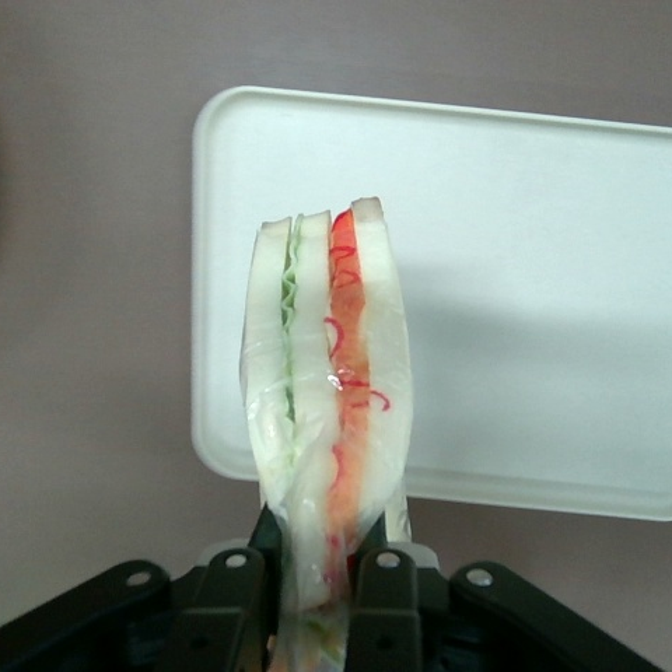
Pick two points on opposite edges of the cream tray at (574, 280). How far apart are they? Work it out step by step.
Actual size ≈ 27.0 cm
Opposite edges: (467, 501), (506, 112)
Size in the image = √((506 − 467)² + (501 − 112)²) = 391 px
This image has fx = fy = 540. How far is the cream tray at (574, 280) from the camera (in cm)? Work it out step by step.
Distance = focal length × actual size / size in the image = 540 × 27.0 / 391 = 37.3 cm
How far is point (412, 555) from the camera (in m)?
0.126
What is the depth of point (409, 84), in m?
0.332
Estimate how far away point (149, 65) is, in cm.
33.6
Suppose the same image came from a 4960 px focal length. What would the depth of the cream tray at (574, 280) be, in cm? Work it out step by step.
Distance = focal length × actual size / size in the image = 4960 × 27.0 / 391 = 342.5 cm
